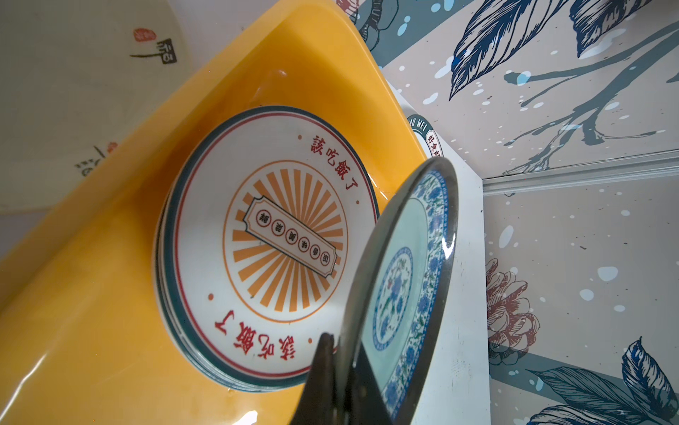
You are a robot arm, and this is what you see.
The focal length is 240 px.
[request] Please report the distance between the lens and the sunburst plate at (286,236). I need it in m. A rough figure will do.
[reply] About 0.17 m.
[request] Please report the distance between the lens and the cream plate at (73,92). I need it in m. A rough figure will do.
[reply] About 0.12 m.
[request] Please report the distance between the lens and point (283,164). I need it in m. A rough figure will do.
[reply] About 0.17 m.
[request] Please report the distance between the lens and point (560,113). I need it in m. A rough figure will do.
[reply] About 0.43 m.
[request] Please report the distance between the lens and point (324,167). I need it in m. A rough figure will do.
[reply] About 0.21 m.
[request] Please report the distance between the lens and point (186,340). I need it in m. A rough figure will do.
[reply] About 0.12 m.
